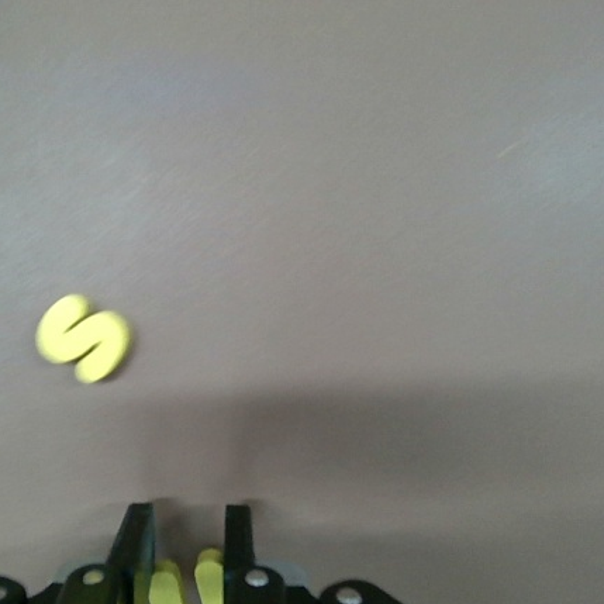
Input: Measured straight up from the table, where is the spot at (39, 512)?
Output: Measured up from the table, the spot at (39, 512) is at 0.0 centimetres.
